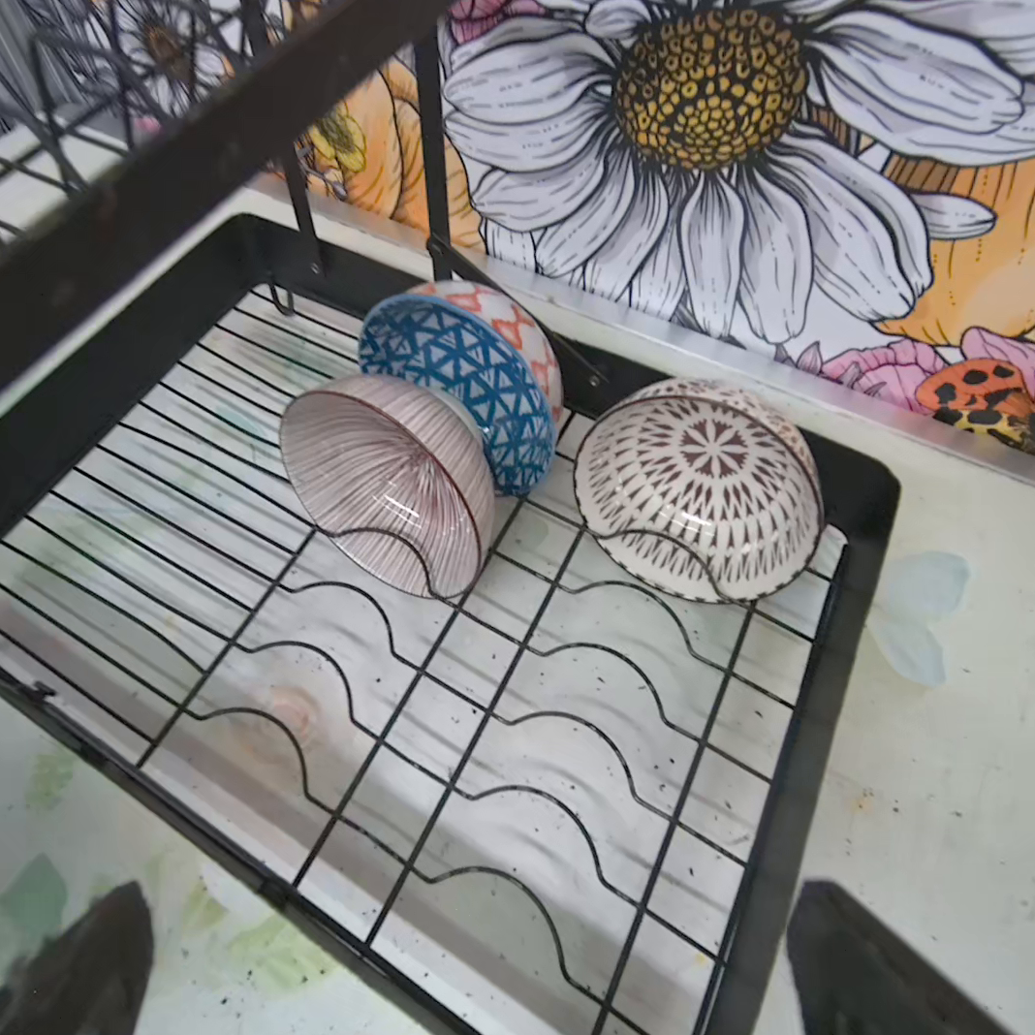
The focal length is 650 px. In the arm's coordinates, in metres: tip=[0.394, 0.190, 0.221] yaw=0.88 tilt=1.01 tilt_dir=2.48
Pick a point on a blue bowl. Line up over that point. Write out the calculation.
Blue bowl: pixel (429, 346)
Going straight down, the gripper lands at: (486, 952)
Gap right in the image ≈ -0.022 m
Gap up in the image ≈ 0.224 m
Image right, in the arm's axes = (cos(yaw), sin(yaw)) = (cos(0.88), sin(0.88)) = (0.637, 0.771)
Image up, in the arm's axes = (-sin(yaw), cos(yaw)) = (-0.771, 0.637)
Move = gap right · image right + gap up · image up = -0.022 · (0.637, 0.771) + 0.224 · (-0.771, 0.637) = (-0.187, 0.126) m
Target = tip + move = (0.394, 0.190) + (-0.187, 0.126) = (0.207, 0.316) m
Distance to move = √((-0.187)² + 0.126²) = 0.225 m
Lined up already (within 0.02 m)? 0.225 ≥ 0.02, so no
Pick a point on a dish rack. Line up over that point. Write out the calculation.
Dish rack: pixel (507, 782)
Going straight down, the gripper lands at: (486, 952)
Gap right in the image ≈ 0.010 m
Gap up in the image ≈ 0.062 m
Image right, in the arm's axes = (cos(yaw), sin(yaw)) = (cos(0.88), sin(0.88)) = (0.637, 0.771)
Image up, in the arm's axes = (-sin(yaw), cos(yaw)) = (-0.771, 0.637)
Move = gap right · image right + gap up · image up = 0.010 · (0.637, 0.771) + 0.062 · (-0.771, 0.637) = (-0.041, 0.047) m
Target = tip + move = (0.394, 0.190) + (-0.041, 0.047) = (0.353, 0.237) m
Distance to move = √((-0.041)² + 0.047²) = 0.062 m
Lined up already (within 0.02 m)? 0.062 ≥ 0.02, so no
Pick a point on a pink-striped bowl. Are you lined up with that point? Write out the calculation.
Pink-striped bowl: pixel (385, 458)
Going straight down, the gripper lands at: (486, 952)
Gap right in the image ≈ -0.051 m
Gap up in the image ≈ 0.212 m
Image right, in the arm's axes = (cos(yaw), sin(yaw)) = (cos(0.88), sin(0.88)) = (0.637, 0.771)
Image up, in the arm's axes = (-sin(yaw), cos(yaw)) = (-0.771, 0.637)
Move = gap right · image right + gap up · image up = -0.051 · (0.637, 0.771) + 0.212 · (-0.771, 0.637) = (-0.196, 0.096) m
Target = tip + move = (0.394, 0.190) + (-0.196, 0.096) = (0.198, 0.286) m
Distance to move = √((-0.196)² + 0.096²) = 0.218 m
Lined up (within 0.02 m)? 0.218 ≥ 0.02, so no
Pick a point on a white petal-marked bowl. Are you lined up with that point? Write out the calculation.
White petal-marked bowl: pixel (695, 467)
Going straight down, the gripper lands at: (486, 952)
Gap right in the image ≈ 0.112 m
Gap up in the image ≈ 0.203 m
Image right, in the arm's axes = (cos(yaw), sin(yaw)) = (cos(0.88), sin(0.88)) = (0.637, 0.771)
Image up, in the arm's axes = (-sin(yaw), cos(yaw)) = (-0.771, 0.637)
Move = gap right · image right + gap up · image up = 0.112 · (0.637, 0.771) + 0.203 · (-0.771, 0.637) = (-0.085, 0.216) m
Target = tip + move = (0.394, 0.190) + (-0.085, 0.216) = (0.309, 0.406) m
Distance to move = √((-0.085)² + 0.216²) = 0.232 m
Lined up (within 0.02 m)? 0.232 ≥ 0.02, so no
